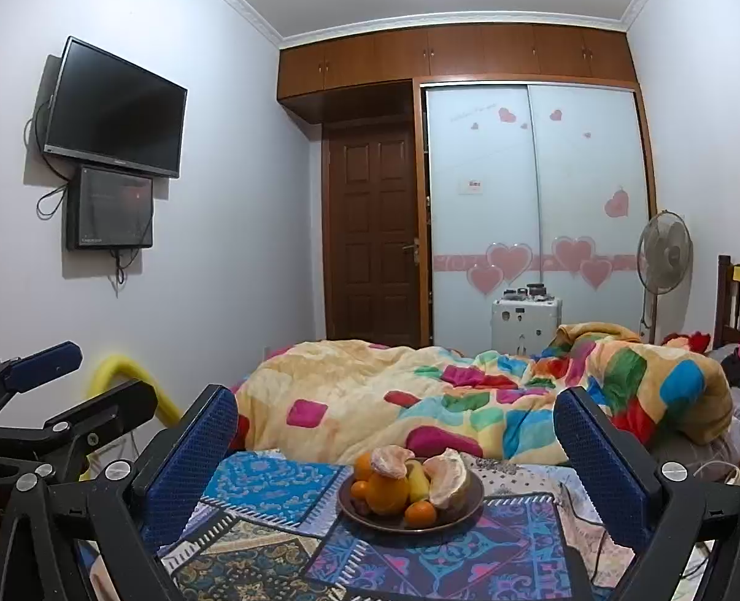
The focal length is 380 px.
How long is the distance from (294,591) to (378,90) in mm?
2698

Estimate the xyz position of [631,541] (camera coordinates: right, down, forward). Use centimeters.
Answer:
(6.1, 5.9, 6.1)

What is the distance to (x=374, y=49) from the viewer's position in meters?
2.204

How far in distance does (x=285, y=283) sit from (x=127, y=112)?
174.0 cm

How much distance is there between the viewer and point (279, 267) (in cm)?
263.6

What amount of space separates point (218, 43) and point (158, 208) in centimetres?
108.3

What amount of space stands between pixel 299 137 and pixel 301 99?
428 mm

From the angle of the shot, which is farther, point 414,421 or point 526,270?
point 526,270

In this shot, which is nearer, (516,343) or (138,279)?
(138,279)

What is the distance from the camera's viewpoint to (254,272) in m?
2.322

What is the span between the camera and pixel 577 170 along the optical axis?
6.525 ft

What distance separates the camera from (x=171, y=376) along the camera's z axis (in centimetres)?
156.8

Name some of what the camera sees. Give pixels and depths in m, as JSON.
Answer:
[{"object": "dark round plate", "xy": [466, 508], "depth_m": 0.417}, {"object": "crumpled colourful quilt", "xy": [466, 401], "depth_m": 0.916}, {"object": "patterned blue cloth", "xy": [405, 566], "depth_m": 0.333}, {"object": "yellow fruit", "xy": [418, 481], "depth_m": 0.457}]

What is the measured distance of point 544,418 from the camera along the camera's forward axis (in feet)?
2.435

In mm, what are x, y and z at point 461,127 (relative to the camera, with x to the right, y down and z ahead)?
(571, -1096, 2178)

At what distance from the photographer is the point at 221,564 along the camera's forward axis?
324 millimetres

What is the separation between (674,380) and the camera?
55.9 cm

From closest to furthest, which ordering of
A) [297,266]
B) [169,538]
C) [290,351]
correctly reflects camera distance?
[169,538] < [290,351] < [297,266]
